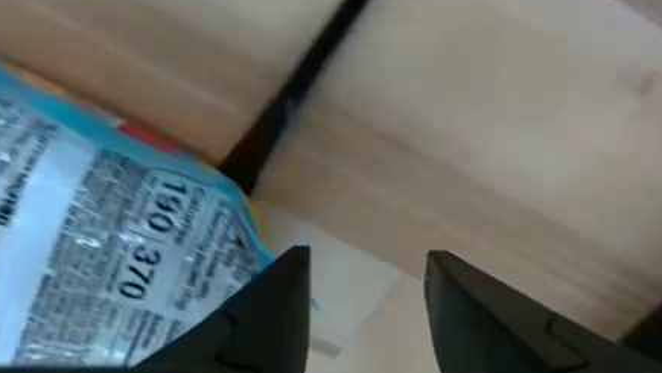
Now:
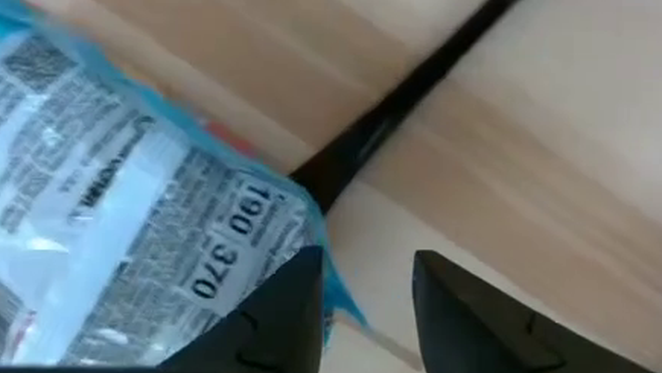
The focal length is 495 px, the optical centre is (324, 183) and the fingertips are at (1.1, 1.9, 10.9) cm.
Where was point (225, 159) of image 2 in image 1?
[138, 158]
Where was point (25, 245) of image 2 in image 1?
out of view
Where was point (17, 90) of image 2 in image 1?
out of view
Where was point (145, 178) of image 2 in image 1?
[54, 189]
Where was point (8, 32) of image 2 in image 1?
out of view
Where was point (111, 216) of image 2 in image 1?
[26, 232]
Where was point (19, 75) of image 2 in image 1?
out of view
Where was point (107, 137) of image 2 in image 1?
[11, 153]
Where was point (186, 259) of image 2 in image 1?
[109, 264]
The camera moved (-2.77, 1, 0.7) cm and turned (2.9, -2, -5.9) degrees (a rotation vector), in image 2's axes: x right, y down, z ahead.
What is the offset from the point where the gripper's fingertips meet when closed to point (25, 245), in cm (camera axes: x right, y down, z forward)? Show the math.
Same point in image 1: out of view, so can't triangulate
Estimated depth ~ 10.6 cm
Right of the camera = (x - centre x) * depth / focal length = (25 - 324) * 10.6 / 495 = -6.4 cm
Down from the camera = (y - centre y) * depth / focal length = (245 - 183) * 10.6 / 495 = 1.3 cm
Offset = (right, down, depth) - fingertips = (-6.4, 1.3, 10.6) - (1.1, 1.9, 10.9) = (-7.5, -0.6, -0.3) cm
Would closing now pinch that exact spot? no
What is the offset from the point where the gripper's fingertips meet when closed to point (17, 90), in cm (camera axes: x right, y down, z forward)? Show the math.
Same point in image 1: out of view, so can't triangulate
Estimated depth ~ 10.6 cm
Right of the camera = (x - centre x) * depth / focal length = (17 - 324) * 10.6 / 495 = -6.6 cm
Down from the camera = (y - centre y) * depth / focal length = (90 - 183) * 10.6 / 495 = -2.0 cm
Offset = (right, down, depth) - fingertips = (-6.6, -2.0, 10.6) - (1.1, 1.9, 10.9) = (-7.7, -3.9, -0.3) cm
Would closing now pinch that exact spot? no
